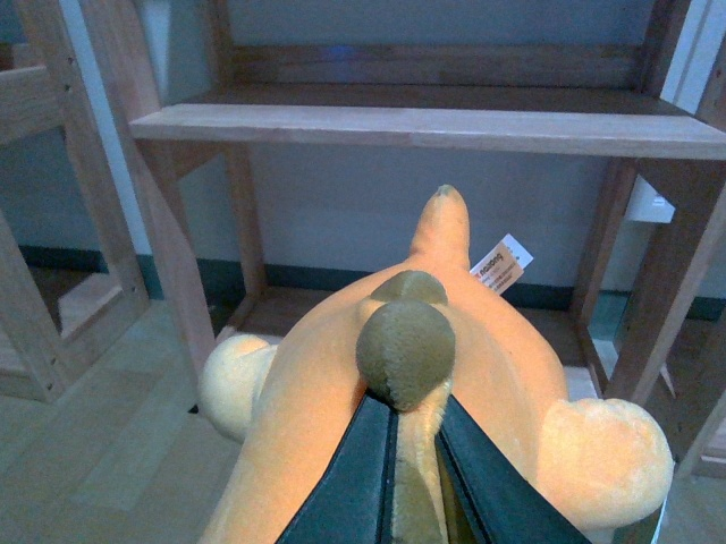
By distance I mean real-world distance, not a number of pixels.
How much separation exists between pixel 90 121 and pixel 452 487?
3.244 feet

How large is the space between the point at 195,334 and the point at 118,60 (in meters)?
0.379

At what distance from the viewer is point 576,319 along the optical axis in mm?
913

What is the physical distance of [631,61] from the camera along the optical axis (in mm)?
662

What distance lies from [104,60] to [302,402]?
0.506 m

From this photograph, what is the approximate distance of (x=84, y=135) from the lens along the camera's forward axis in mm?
839

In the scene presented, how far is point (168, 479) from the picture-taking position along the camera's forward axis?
68.7 cm

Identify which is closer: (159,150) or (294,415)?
(294,415)

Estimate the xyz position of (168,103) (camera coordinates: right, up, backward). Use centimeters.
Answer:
(-24.6, 21.9, -56.8)

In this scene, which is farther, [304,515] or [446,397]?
[446,397]

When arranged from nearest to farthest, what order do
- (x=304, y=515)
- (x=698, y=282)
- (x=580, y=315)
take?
(x=304, y=515) → (x=698, y=282) → (x=580, y=315)

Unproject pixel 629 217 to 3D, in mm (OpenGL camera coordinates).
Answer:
(433, 96, -727)

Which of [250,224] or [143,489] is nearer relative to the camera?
[143,489]

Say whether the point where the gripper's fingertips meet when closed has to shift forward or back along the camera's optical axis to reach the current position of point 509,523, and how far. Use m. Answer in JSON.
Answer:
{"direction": "back", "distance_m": 0.040}

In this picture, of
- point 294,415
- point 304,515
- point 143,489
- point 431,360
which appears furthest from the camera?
point 143,489

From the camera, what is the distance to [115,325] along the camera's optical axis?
984 millimetres

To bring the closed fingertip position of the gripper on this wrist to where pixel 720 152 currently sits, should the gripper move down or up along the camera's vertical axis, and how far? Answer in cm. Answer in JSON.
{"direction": "up", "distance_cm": 13.6}

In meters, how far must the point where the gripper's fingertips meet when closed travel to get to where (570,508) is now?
0.095

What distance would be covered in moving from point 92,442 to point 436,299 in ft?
2.720

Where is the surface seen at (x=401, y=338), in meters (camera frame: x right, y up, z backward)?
(0.007, -0.011, -0.082)

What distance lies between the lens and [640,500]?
0.139 meters

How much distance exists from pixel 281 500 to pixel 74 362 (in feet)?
3.193

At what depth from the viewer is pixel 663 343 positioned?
538 mm

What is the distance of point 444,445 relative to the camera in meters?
0.076

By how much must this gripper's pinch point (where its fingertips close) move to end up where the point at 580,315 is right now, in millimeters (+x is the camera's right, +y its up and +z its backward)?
(425, -56, -791)

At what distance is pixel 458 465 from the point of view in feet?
0.232

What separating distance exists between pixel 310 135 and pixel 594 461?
40.6 centimetres
